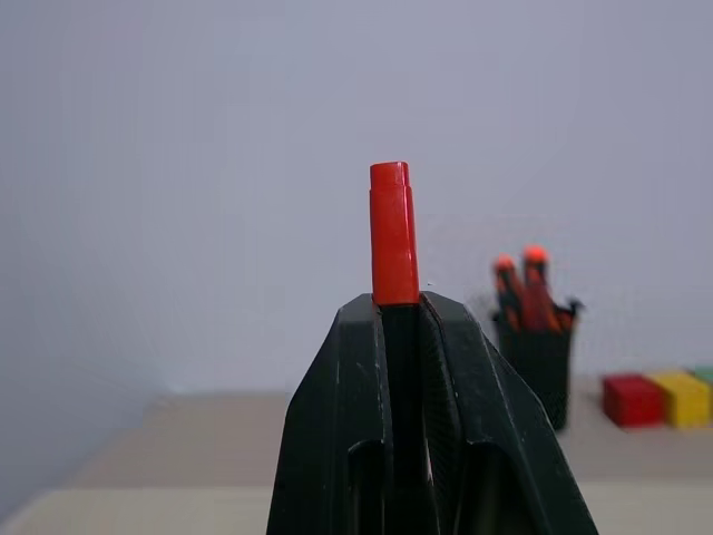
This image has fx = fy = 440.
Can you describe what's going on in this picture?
A black gripper is holding a slim object with a red top, in front of a plain pale wall. Behind it, out of focus on a light surface, are a dark cup of pens or similar items and a few colourful blocks on the right.
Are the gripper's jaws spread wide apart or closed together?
The jaws are closed together, gripping something between them.
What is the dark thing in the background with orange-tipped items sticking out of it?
It looks like a black cup or pen holder.
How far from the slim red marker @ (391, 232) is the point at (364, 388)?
2 inches.
